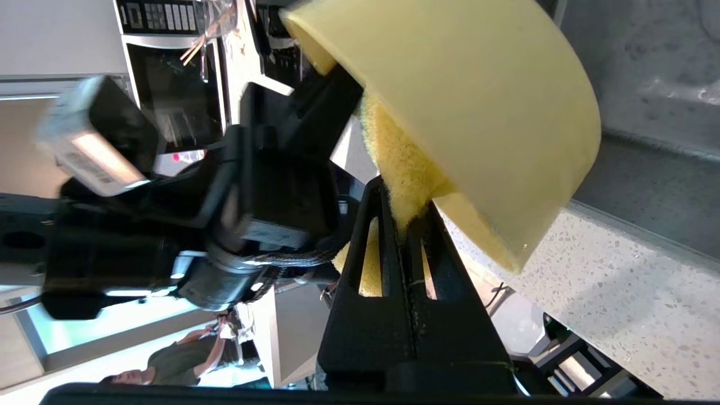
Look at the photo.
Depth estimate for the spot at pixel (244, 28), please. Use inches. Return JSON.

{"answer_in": 36.6}

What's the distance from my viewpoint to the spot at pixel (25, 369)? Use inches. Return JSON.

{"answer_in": 115.0}

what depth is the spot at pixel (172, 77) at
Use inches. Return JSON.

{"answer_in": 45.3}

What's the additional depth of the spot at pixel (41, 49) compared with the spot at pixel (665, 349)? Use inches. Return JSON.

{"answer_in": 41.1}

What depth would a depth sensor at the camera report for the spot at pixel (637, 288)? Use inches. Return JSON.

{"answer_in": 9.9}

